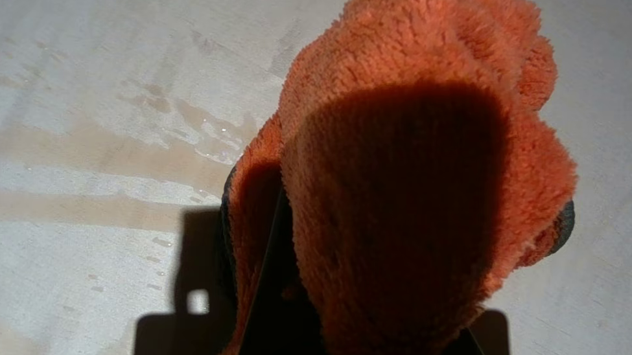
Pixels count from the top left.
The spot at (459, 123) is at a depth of 63 millimetres.
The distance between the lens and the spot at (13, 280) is 138 millimetres.
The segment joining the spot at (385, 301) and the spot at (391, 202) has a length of 15 millimetres.
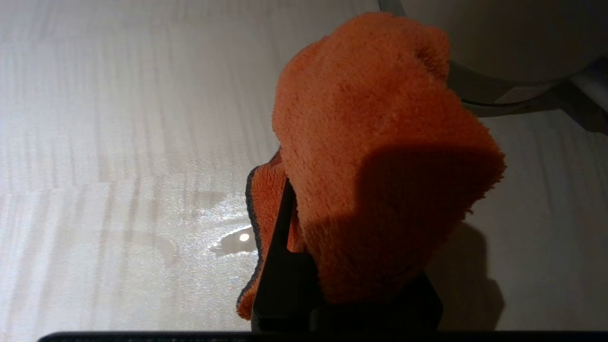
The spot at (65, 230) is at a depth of 221 millimetres.
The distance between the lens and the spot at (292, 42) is 251 millimetres.
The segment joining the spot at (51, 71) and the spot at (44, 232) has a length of 133 millimetres.
